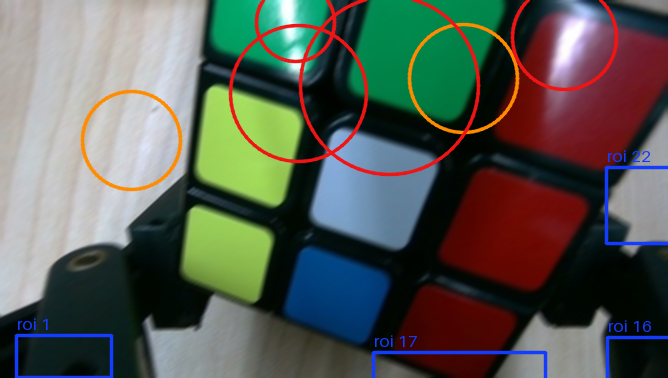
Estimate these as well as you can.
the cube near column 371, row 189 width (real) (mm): 14
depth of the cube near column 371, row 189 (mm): 44
